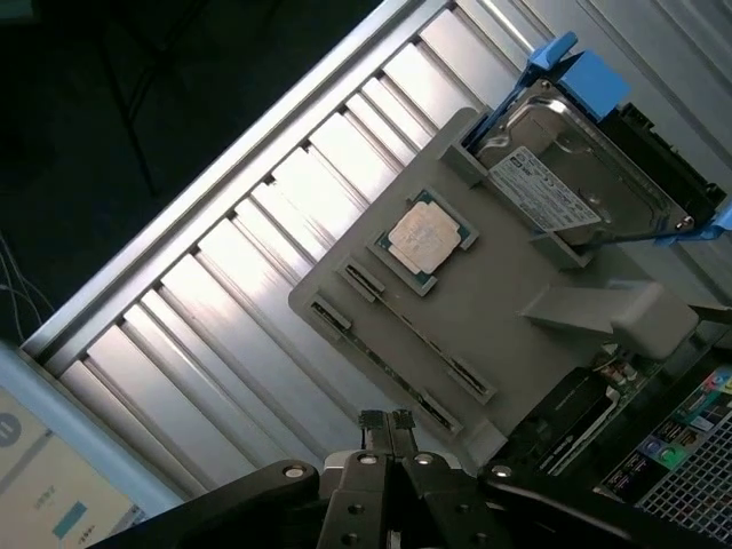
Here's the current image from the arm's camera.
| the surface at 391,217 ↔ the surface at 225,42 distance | 1043 mm |
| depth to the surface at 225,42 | 1140 mm |
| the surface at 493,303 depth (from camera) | 345 mm |
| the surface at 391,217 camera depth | 343 mm |
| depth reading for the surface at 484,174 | 310 mm |
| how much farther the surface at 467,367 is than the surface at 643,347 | 116 mm |
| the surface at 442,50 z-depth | 353 mm |
